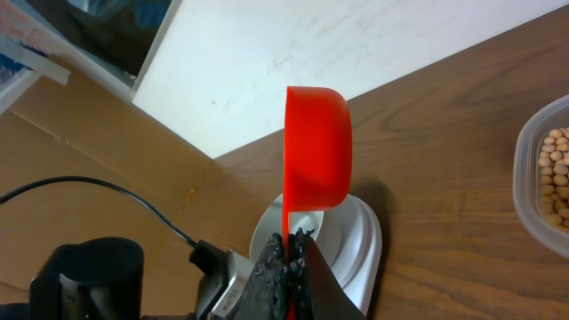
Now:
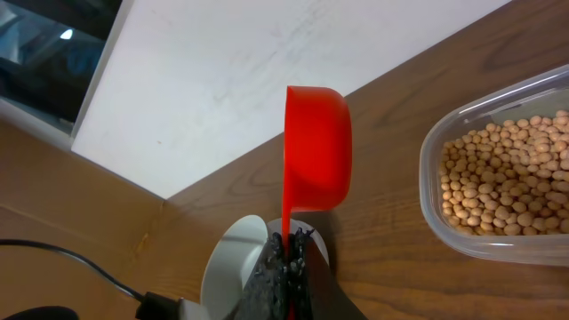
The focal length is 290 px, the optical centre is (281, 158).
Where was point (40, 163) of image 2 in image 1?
[105, 112]
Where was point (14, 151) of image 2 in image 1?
[85, 99]
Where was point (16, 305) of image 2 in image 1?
[84, 234]
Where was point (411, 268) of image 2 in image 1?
[478, 261]
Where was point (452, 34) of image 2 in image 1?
out of view
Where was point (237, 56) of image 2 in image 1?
[304, 18]
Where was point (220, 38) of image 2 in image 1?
out of view
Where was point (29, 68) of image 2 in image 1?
[101, 20]
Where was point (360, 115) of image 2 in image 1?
[432, 92]
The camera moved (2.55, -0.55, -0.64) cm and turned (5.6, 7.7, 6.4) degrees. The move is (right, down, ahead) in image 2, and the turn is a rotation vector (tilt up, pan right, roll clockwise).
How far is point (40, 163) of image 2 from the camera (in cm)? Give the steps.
In image 1: (105, 112)
Lens distortion: small
Without the rotation = (105, 112) rotated by (-5.6, -7.7, -6.4) degrees = (45, 161)
Shift in x = 45 − 40 = 5 px, too small to triangulate
Estimated depth ≈ 87.1 cm
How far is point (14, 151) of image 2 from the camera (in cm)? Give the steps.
In image 1: (85, 99)
Lens distortion: small
Without the rotation = (85, 99) rotated by (-5.6, -7.7, -6.4) degrees = (21, 150)
Shift in x = 21 − 14 = 7 px, too small to triangulate
Estimated depth ≈ 84.1 cm
